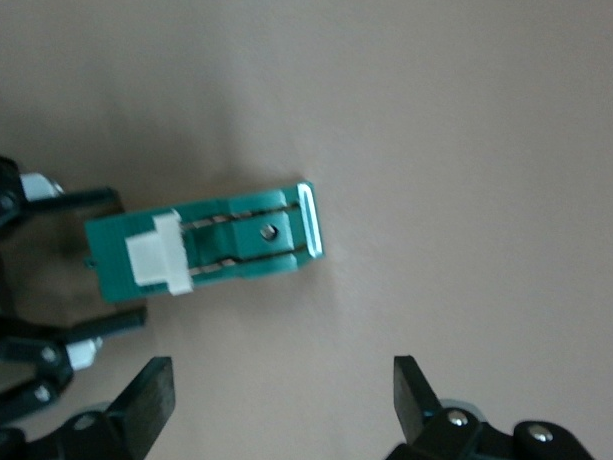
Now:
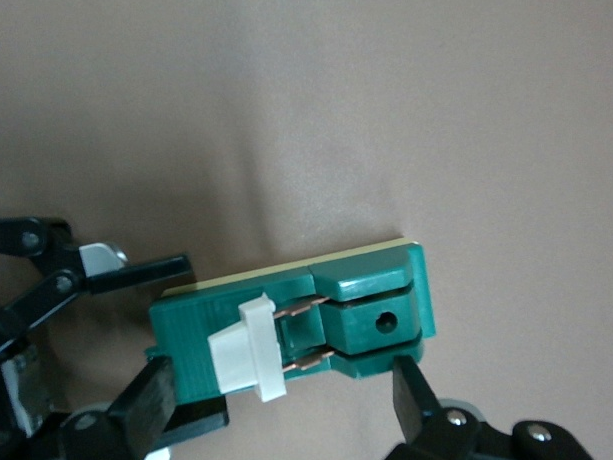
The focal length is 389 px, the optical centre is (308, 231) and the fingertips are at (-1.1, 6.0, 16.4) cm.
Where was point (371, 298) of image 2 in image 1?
[259, 214]
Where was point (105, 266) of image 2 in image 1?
[43, 193]
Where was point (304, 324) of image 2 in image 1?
[210, 238]
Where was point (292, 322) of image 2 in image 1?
[200, 236]
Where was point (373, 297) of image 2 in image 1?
[260, 214]
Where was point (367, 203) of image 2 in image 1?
[275, 150]
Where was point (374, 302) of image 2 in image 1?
[261, 218]
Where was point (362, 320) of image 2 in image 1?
[251, 231]
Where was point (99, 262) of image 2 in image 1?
[38, 190]
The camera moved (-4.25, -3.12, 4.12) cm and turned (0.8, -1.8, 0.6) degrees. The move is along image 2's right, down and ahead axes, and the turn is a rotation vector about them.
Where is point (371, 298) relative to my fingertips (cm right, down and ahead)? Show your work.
Same point in image 1: (259, 214)
Lens distortion: small
Without the rotation = (259, 214) rotated by (-0.8, 1.8, -0.6) degrees = (271, 220)
Parallax in x = 271 − 371 = -100 px
Pixels from centre = 271 − 308 = -37 px
Depth = (focal length × move right − pixels from centre × move ahead) / parallax = (389 × (-4.25) − (-37) × 4.12) / (-100) = (-1653.25 − (-152.44)) / (-100) = -1500.81 / (-100) = 15.0 cm
Right of the camera = (x − centre x) × depth / focal length = (371 − 308) × 15.0 / 389 = 2.4 cm
Down from the camera = (y − centre y) × depth / focal length = (298 − 231) × 15.0 / 389 = 2.6 cm
From the fingertips = (right, down, depth) − fingertips = (2.4, 2.6, 15.0) − (-1.1, 6.0, 16.4) = (3.5, -3.4, -1.4) cm
Between the fingers? no
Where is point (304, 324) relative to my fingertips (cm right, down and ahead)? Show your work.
Same point in image 1: (210, 238)
Lens distortion: small
Without the rotation = (210, 238) rotated by (-0.8, 1.8, -0.6) degrees = (223, 244)
Parallax in x = 223 − 304 = -81 px
Pixels from centre = 223 − 308 = -85 px
Depth = (focal length × move right − pixels from centre × move ahead) / parallax = (389 × (-4.25) − (-85) × 4.12) / (-81) = (-1653.25 − (-350.2)) / (-81) = -1303.05 / (-81) = 16.1 cm
Right of the camera = (x − centre x) × depth / focal length = (304 − 308) × 16.1 / 389 = -0.2 cm
Down from the camera = (y − centre y) × depth / focal length = (324 − 231) × 16.1 / 389 = 3.8 cm
From the fingertips = (right, down, depth) − fingertips = (-0.2, 3.8, 16.1) − (-1.1, 6.0, 16.4) = (0.9, -2.2, -0.3) cm
Between the fingers? no
